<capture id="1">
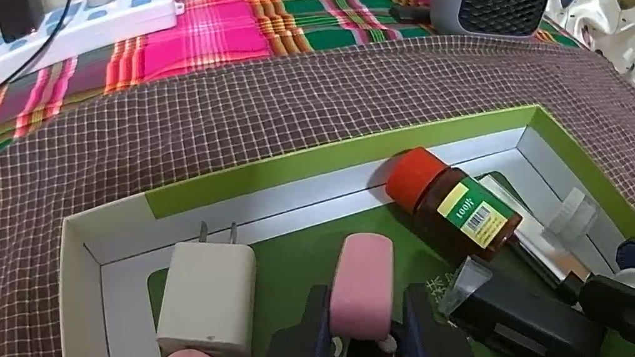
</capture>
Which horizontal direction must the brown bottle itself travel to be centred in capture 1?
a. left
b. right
a. left
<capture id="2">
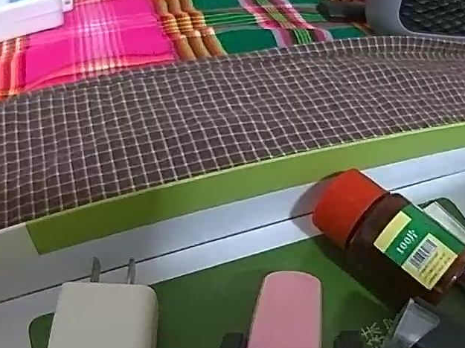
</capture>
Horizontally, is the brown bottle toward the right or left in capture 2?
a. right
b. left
a. right
